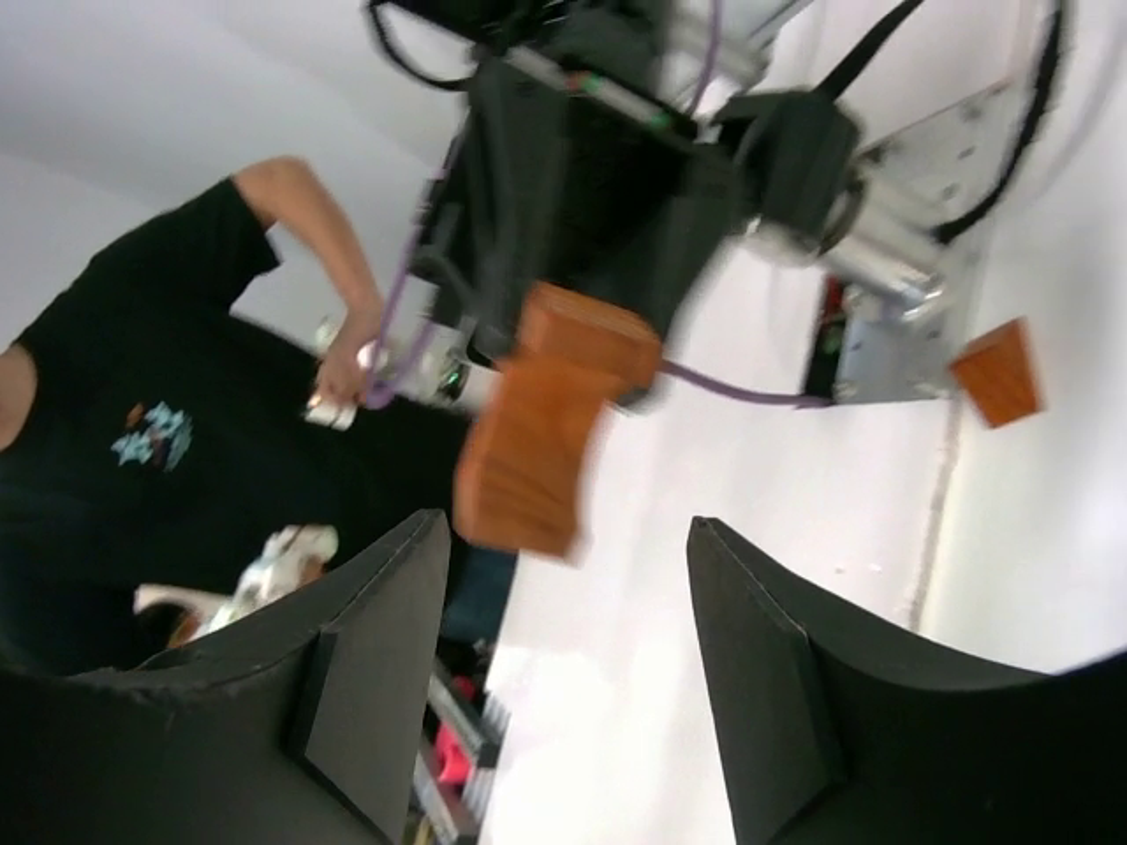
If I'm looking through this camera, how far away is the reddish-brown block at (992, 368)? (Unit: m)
The camera is 0.359 m from the reddish-brown block at (992, 368).
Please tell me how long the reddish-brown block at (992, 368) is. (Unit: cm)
That's around 4.7 cm.
